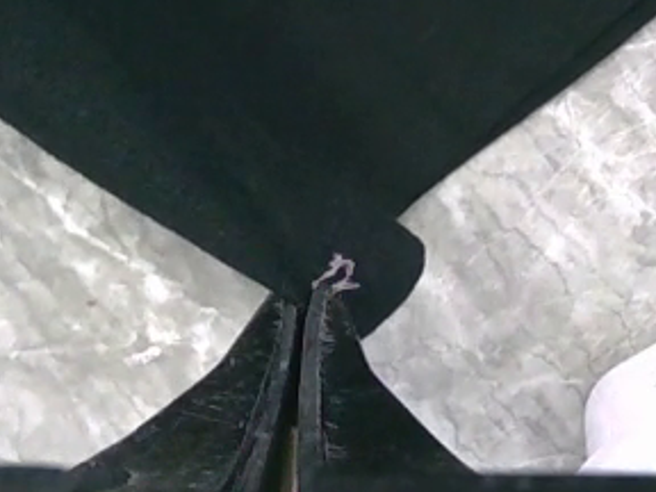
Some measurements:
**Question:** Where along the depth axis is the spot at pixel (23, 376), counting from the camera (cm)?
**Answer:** The depth is 25.5 centimeters.

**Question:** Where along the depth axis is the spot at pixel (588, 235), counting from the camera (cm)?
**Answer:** The depth is 25.3 centimeters.

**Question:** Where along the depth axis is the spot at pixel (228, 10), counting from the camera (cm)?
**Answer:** The depth is 20.7 centimeters.

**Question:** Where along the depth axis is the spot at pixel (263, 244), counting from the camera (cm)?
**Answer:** The depth is 21.9 centimeters.

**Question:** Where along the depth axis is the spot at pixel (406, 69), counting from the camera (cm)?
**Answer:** The depth is 23.3 centimeters.

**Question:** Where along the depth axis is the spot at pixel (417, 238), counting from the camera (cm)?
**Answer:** The depth is 25.0 centimeters.

